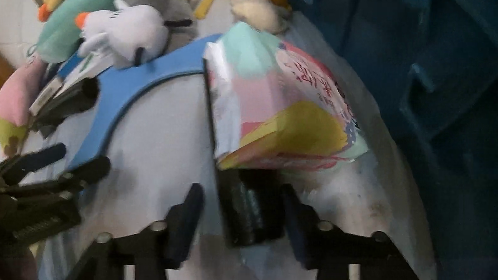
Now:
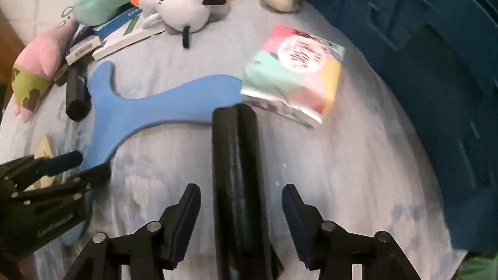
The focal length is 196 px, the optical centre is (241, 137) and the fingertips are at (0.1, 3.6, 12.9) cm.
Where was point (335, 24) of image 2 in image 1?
[339, 50]
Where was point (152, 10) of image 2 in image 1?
[98, 41]
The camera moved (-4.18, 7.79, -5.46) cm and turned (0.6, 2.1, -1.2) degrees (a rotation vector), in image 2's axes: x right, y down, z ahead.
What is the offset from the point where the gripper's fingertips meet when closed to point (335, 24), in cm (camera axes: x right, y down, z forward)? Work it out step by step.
Same point in image 1: (339, 50)
Lens distortion: too large to triangulate
Depth ≈ 21.7 cm
Right of the camera ≈ 13.0 cm
Down from the camera ≈ -15.7 cm
Offset = (right, down, depth) - fingertips = (13.0, -15.7, 21.7) - (0.1, 3.6, 12.9) = (12.9, -19.3, 8.8) cm
Would closing now pinch that exact spot? no
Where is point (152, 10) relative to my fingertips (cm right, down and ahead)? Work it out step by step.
Same point in image 1: (98, 41)
Lens distortion: too large to triangulate
Depth ≈ 20.7 cm
Right of the camera ≈ -12.3 cm
Down from the camera ≈ -17.4 cm
Offset = (right, down, depth) - fingertips = (-12.3, -17.4, 20.7) - (0.1, 3.6, 12.9) = (-12.4, -21.0, 7.8) cm
Would closing now pinch that exact spot? no
